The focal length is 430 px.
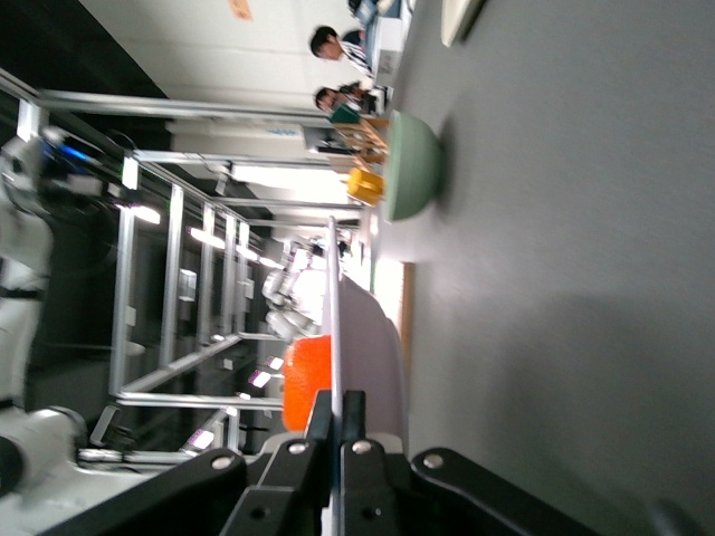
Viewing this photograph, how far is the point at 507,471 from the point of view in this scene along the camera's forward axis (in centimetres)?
25.0

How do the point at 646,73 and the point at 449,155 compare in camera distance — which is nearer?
the point at 646,73

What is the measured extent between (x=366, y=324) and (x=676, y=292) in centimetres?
11.0

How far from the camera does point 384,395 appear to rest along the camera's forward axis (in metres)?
0.171

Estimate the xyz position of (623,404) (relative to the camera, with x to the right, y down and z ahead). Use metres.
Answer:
(0.095, 0.049, 0.155)

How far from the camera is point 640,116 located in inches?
6.17

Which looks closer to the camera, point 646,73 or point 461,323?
point 646,73

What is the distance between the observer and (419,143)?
464mm

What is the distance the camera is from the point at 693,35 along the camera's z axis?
0.443ft

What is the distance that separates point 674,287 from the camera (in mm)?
136

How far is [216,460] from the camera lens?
0.361ft

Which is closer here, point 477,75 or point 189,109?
point 477,75

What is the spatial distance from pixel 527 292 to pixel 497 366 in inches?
2.42

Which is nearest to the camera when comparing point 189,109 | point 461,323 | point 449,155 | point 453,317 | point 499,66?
point 499,66

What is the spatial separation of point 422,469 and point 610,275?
11.3 centimetres

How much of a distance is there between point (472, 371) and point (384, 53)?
3.252 feet

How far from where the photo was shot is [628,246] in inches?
6.27

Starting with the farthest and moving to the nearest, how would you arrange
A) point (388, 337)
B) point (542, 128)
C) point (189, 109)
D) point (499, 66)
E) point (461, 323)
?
point (189, 109)
point (461, 323)
point (499, 66)
point (542, 128)
point (388, 337)

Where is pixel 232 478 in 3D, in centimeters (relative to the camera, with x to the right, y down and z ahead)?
(-3.2, 5.2, 10.7)

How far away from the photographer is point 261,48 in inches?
159.98

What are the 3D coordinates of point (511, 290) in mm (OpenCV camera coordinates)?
(92, 13, 267)

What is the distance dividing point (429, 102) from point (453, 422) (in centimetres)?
43.1

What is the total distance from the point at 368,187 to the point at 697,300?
0.860 meters
